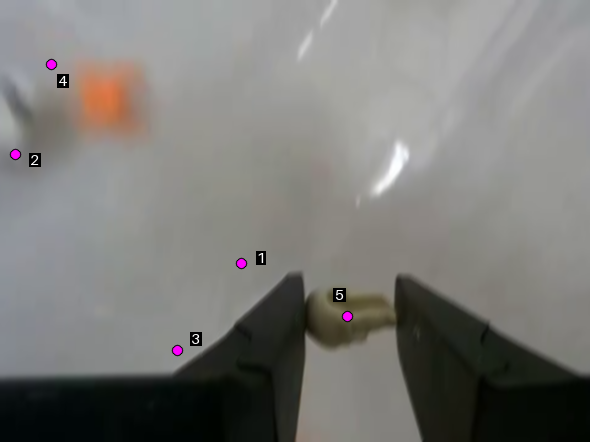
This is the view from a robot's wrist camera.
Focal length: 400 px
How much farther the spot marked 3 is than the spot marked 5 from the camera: 6 centimetres.
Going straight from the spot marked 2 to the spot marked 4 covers 4 centimetres.
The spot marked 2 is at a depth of 15 centimetres.
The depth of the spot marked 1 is 16 centimetres.
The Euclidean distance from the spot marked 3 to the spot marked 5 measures 9 centimetres.
